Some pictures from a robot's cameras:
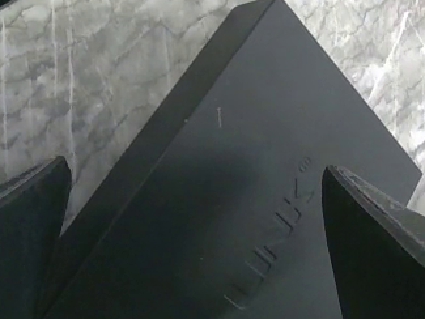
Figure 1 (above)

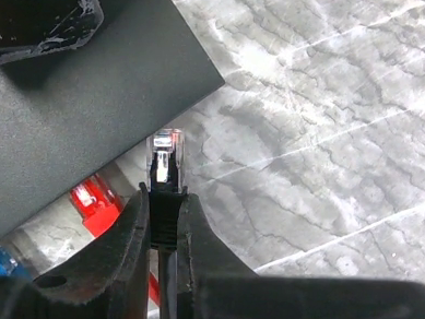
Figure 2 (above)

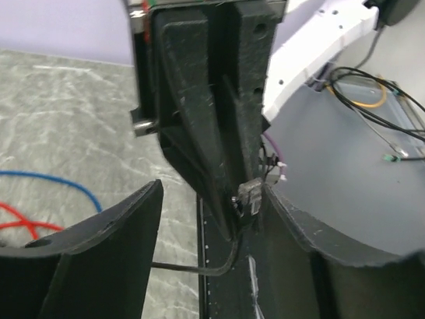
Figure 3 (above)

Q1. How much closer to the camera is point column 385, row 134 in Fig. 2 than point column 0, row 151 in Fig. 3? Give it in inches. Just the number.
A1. 11.8

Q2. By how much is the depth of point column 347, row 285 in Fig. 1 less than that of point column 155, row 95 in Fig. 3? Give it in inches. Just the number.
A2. 2.1

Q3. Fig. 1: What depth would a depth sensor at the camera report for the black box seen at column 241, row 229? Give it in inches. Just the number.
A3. 6.2

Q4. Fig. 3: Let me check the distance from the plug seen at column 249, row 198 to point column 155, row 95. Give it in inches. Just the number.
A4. 3.1

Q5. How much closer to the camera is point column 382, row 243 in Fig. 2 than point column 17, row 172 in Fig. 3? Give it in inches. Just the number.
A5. 10.7

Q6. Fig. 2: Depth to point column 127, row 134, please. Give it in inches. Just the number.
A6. 5.1

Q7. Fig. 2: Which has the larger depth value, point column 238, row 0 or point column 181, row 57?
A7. point column 238, row 0

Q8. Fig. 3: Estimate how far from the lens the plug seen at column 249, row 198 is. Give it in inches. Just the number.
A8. 6.3

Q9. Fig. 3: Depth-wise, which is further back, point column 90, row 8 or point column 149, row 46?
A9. point column 90, row 8

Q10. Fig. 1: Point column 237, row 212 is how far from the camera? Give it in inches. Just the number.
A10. 6.1

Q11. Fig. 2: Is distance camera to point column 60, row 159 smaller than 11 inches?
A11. Yes.

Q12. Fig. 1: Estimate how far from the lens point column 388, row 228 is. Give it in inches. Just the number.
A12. 3.8

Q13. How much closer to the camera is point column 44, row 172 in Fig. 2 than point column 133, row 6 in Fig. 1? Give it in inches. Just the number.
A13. 1.2

